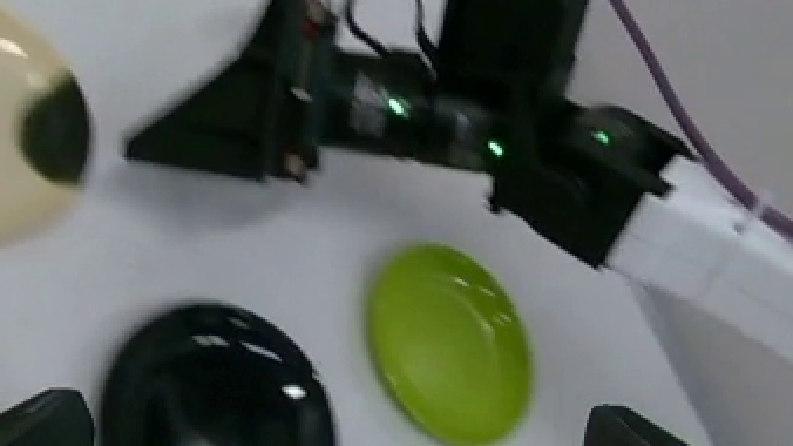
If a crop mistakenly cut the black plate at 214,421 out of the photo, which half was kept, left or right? right
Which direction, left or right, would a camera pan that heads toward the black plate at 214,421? left
